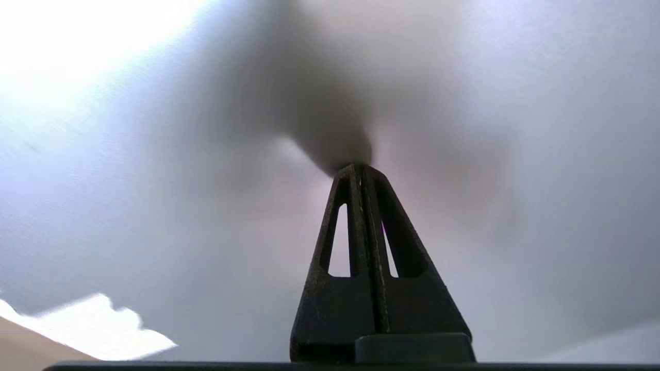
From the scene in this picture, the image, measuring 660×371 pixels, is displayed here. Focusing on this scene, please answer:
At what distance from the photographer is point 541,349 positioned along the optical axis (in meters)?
0.52

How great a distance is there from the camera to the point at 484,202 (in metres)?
0.32

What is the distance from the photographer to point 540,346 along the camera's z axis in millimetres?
511

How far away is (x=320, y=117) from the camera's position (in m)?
0.29
